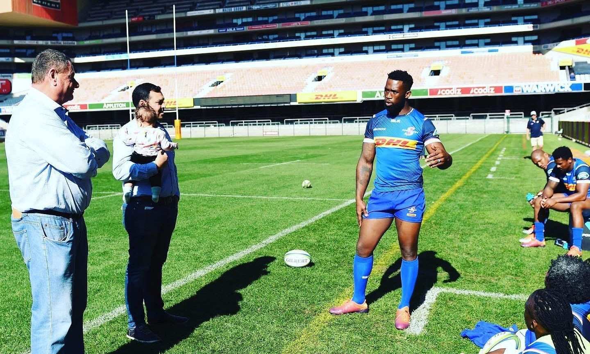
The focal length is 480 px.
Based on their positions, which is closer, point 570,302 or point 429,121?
point 570,302

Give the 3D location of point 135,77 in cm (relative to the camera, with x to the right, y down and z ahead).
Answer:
(-2171, -1353, 6494)

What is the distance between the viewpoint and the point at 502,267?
609 cm

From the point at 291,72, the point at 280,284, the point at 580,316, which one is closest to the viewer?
the point at 580,316

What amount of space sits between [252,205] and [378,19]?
54.7m

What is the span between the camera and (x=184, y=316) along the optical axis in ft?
15.5

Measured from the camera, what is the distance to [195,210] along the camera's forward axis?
10164 millimetres

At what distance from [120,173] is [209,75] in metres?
61.5

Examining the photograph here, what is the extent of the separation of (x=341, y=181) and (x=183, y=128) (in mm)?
41849

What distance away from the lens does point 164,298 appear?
5.21m

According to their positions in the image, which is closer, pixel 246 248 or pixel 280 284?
pixel 280 284

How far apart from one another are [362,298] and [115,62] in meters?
71.8

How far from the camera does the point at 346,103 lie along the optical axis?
55969mm

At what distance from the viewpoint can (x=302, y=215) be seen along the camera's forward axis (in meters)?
9.32

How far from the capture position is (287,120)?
5594cm

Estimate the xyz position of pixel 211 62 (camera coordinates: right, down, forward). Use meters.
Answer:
(-11.57, -15.81, 66.06)

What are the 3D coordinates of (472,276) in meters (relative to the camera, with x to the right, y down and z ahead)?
(2.15, 1.20, 5.76)

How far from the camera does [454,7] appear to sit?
5816 cm

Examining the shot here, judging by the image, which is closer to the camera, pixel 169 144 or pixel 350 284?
pixel 169 144

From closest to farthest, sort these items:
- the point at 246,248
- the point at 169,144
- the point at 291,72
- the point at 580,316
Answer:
the point at 580,316 → the point at 169,144 → the point at 246,248 → the point at 291,72

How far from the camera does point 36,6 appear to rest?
6206cm

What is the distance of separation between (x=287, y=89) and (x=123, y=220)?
2103 inches

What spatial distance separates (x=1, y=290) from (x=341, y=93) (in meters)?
49.3
